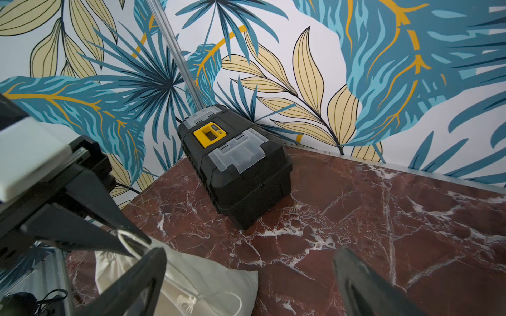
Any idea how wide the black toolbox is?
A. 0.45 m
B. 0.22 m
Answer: B
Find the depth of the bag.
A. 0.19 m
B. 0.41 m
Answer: A
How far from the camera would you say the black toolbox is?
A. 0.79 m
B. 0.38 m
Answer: B
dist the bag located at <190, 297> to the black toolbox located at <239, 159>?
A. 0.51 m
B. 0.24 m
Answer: B
